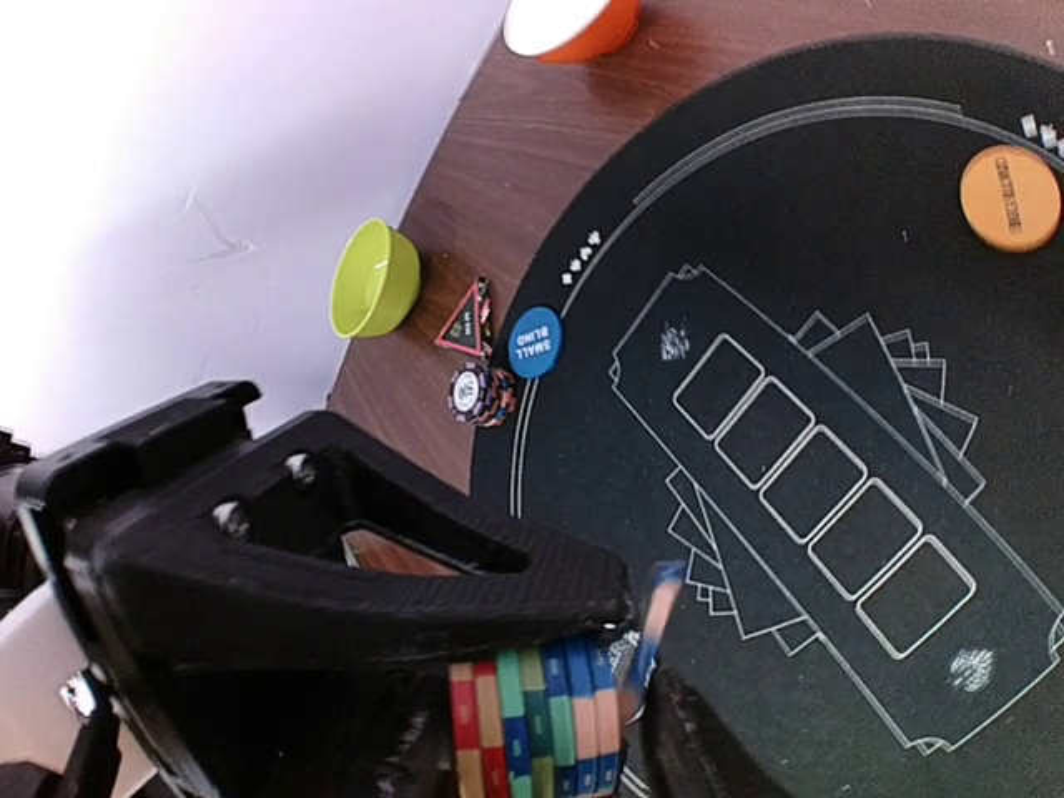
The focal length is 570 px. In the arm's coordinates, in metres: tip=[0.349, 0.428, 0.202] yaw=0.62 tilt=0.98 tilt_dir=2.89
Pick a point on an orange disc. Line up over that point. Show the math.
Orange disc: at (1009, 190)
Where the gripper would land: (548, 697)
Error right in the image ≈ 0.118 m
Error up in the image ≈ 0.158 m
Image right, in the arm's axes = (cos(yaw), sin(yaw)) = (cos(0.62), sin(0.62)) = (0.814, 0.581)
Image up, in the arm's axes = (-sin(yaw), cos(yaw)) = (-0.581, 0.814)
Move = error right * image right + error up * image up = 0.118 * (0.814, 0.581) + 0.158 * (-0.581, 0.814) = (0.004, 0.197) m
Goal = tip + move = (0.349, 0.428) + (0.004, 0.197) = (0.353, 0.625) m
Distance to move = sqrt(0.004^2 + 0.197^2) = 0.197 m
Already lined up (within 0.02 m)? 0.197 >= 0.02, so no
